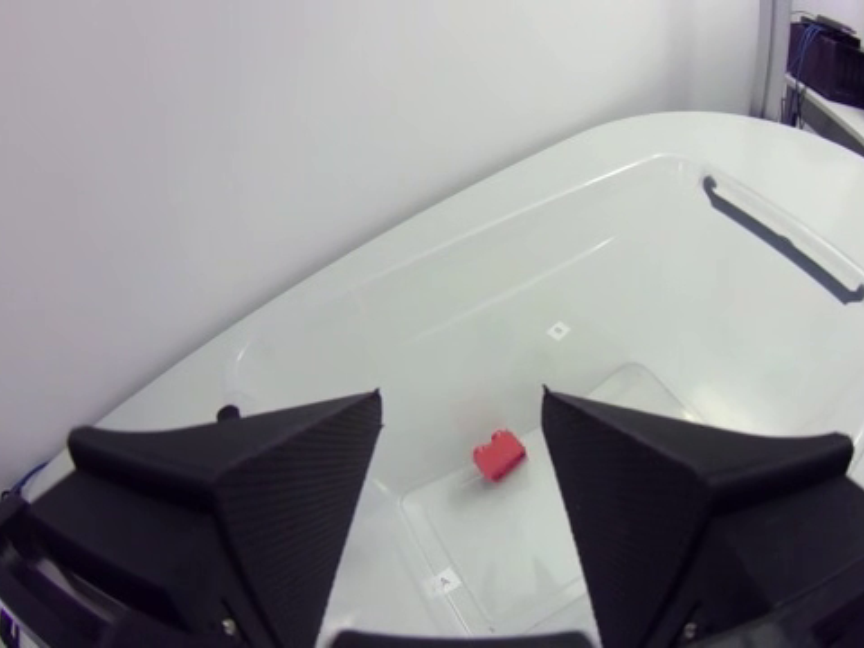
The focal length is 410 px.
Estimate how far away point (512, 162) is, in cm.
60.7
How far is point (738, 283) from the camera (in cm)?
35.7
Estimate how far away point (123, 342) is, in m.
0.36
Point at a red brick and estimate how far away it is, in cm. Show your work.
Position in the image: (499, 456)
Endpoints: (480, 471), (515, 439)
Size in the image = √((515 - 480)² + (471 - 439)²) = 47 px
Physical size ≈ 3.1 cm
Depth = focal length × physical size / size in the image = 410 × 3.1 / 47 = 27.0 cm
